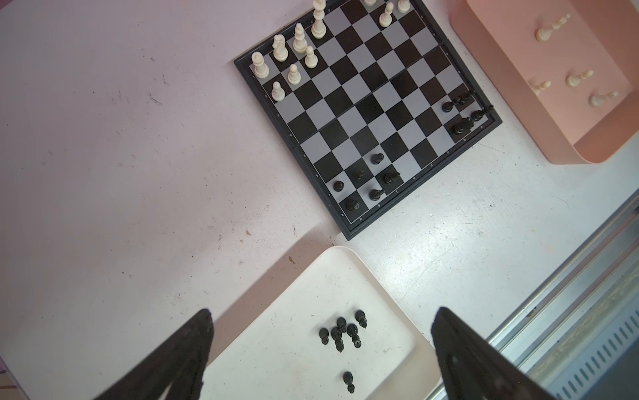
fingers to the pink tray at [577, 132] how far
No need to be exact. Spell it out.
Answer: forty-five centimetres
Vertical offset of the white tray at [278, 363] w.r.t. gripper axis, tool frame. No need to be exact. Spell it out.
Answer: down twenty-one centimetres
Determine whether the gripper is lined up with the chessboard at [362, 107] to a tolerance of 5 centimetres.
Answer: nope
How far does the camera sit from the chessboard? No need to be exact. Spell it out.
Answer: twenty-eight centimetres
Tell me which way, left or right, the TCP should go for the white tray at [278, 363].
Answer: left
